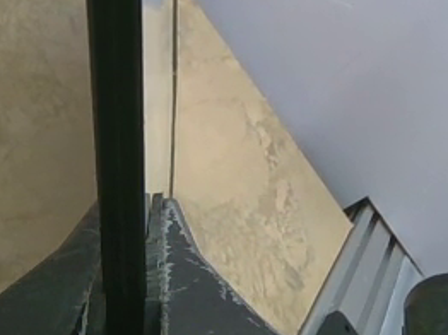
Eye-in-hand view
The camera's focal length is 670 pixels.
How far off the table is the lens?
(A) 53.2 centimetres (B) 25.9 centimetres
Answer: (B) 25.9 centimetres
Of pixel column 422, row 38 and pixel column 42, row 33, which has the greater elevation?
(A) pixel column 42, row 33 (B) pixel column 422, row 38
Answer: (B) pixel column 422, row 38
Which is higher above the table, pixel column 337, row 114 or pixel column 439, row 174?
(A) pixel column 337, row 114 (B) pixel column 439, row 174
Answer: (B) pixel column 439, row 174
